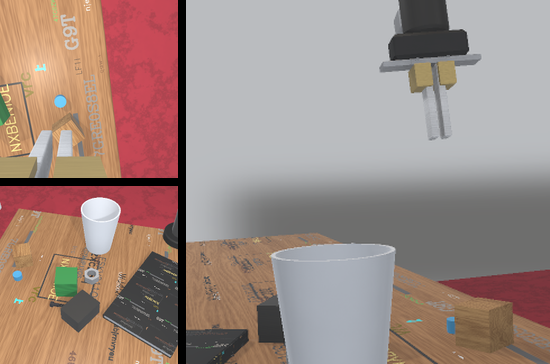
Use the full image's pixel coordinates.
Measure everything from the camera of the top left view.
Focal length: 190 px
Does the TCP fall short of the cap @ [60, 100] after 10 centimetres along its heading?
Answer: Yes.
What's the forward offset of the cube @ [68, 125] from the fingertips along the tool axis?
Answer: Estimated 16.8 centimetres.
